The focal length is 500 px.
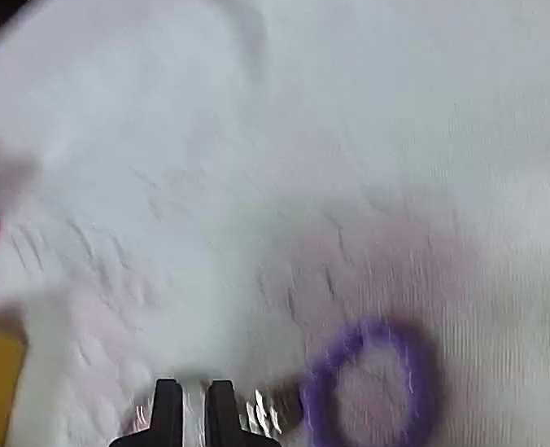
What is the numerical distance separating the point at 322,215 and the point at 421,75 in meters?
0.091

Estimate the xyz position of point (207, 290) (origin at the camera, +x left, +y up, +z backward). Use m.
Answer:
(0.034, -0.033, -0.248)

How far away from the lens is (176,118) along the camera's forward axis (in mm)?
361

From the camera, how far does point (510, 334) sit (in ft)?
0.519

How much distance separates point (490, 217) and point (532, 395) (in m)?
0.069

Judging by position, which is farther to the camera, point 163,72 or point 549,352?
point 163,72

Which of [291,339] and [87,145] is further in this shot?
[87,145]

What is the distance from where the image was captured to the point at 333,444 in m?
0.174

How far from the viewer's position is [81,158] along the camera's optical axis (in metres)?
0.441

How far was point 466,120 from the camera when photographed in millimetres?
212

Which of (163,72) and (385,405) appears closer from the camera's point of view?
(385,405)

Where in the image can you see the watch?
(268, 409)

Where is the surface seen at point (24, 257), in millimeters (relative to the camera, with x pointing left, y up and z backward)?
(206, -26, -375)

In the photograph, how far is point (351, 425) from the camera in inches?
6.86

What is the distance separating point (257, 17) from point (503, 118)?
0.763 feet

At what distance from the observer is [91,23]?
1.526 feet

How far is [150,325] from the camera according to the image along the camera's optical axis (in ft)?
0.847

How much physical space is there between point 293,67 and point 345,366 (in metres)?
0.197
